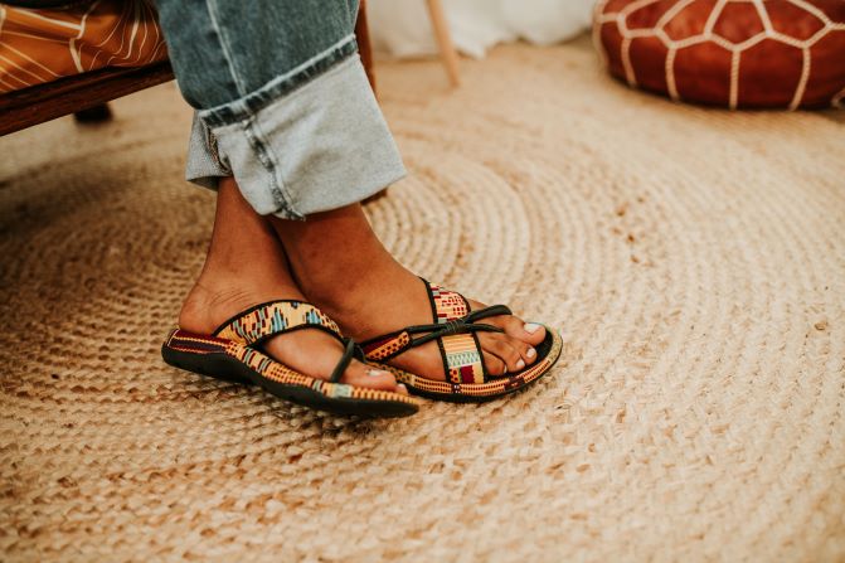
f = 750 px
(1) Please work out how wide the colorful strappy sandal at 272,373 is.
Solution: 87mm
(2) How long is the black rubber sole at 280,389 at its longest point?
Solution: 238mm
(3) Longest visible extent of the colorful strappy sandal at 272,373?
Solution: 237mm
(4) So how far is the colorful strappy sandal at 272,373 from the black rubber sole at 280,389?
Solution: 17mm
